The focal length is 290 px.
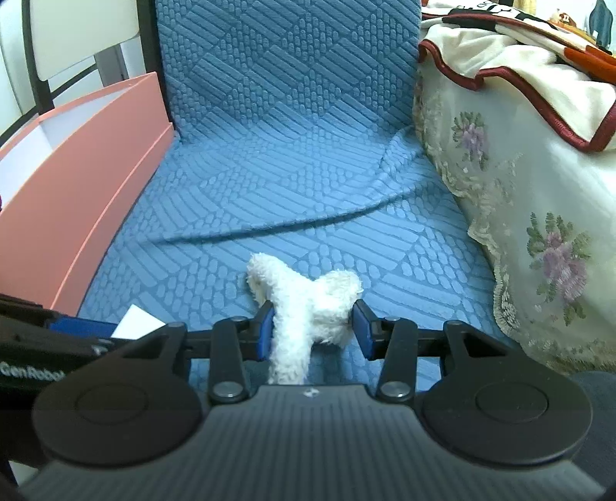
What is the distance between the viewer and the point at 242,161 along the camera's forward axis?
1.107 feet

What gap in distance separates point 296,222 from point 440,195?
0.514ft

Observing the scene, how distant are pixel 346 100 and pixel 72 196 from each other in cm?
35.2

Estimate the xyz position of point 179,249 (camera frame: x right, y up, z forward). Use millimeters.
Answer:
(-121, -9, 241)

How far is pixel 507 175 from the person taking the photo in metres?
0.192

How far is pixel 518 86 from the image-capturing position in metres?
0.153

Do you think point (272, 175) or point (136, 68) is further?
point (136, 68)

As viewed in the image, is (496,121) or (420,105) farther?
(420,105)

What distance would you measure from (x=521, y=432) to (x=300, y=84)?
40.6 cm

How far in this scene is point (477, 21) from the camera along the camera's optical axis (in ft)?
0.730

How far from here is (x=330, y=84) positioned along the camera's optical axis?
34.9 centimetres

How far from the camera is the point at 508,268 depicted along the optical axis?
0.613ft

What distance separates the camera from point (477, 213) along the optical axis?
241 mm

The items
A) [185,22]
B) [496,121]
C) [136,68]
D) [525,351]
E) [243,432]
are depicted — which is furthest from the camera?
[136,68]

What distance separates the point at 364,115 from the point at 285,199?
190mm

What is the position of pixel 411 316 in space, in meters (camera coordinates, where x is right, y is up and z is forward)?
(0.072, -0.056, 0.193)

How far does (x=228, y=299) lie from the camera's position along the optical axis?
0.679ft

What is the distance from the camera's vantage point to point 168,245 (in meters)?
0.243

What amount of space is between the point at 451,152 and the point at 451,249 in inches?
4.95

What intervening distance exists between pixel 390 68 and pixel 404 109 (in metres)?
0.065

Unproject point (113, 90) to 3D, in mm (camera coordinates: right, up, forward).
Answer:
(-296, 222, 308)

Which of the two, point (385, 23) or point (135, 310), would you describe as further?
point (385, 23)

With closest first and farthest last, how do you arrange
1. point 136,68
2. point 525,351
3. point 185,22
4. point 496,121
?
1. point 525,351
2. point 496,121
3. point 185,22
4. point 136,68
